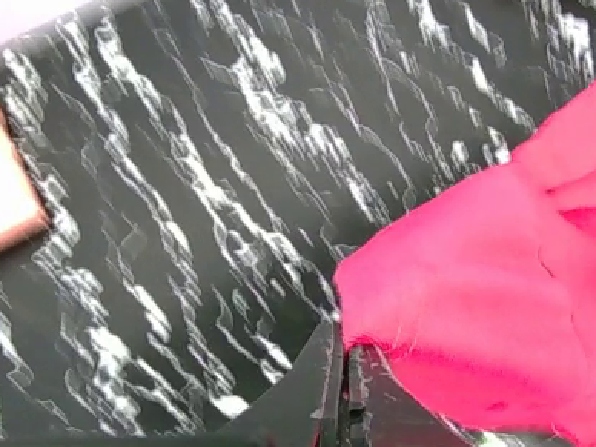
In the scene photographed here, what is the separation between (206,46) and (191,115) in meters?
0.10

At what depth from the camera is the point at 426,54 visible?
68.2cm

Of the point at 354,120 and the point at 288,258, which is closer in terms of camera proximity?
the point at 288,258

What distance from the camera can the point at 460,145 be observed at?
0.63 metres

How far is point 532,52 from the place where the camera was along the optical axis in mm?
662

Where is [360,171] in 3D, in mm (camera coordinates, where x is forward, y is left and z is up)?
(632, -66, 54)

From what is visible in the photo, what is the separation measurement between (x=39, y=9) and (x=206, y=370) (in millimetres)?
488

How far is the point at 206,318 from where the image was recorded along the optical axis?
59.0 centimetres

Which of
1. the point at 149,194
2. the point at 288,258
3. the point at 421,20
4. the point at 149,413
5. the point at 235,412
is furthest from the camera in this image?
the point at 421,20

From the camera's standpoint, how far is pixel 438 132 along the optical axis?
637mm

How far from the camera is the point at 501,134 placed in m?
0.62

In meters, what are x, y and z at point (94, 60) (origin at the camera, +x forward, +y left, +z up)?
(0.748, 0.239, 0.191)

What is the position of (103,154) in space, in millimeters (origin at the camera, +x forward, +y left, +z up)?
(689, 212, 75)

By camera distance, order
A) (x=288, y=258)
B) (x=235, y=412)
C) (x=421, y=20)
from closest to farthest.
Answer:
(x=235, y=412) < (x=288, y=258) < (x=421, y=20)

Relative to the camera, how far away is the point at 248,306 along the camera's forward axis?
589 mm

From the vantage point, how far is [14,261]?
649 mm

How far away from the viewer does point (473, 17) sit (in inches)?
27.31

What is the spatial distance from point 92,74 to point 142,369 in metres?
0.36

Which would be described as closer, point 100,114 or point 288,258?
point 288,258

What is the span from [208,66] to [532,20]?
1.239ft

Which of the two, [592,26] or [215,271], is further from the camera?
[592,26]

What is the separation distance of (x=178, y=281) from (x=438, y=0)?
1.449ft

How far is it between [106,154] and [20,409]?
279 millimetres
